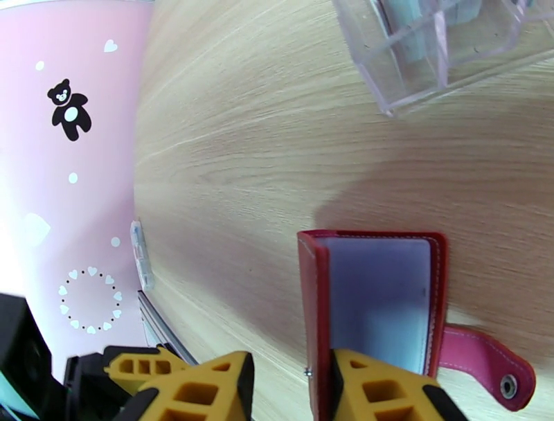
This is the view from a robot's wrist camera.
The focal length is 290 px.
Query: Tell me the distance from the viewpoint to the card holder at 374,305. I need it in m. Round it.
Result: 0.12 meters
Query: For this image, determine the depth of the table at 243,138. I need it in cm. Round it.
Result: 21 centimeters
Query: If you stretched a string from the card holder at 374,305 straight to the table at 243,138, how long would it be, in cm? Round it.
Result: 15 centimeters
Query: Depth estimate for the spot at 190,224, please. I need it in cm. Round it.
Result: 29 centimeters
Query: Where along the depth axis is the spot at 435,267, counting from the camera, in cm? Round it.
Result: 11 centimeters
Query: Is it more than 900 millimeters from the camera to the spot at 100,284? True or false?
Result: False
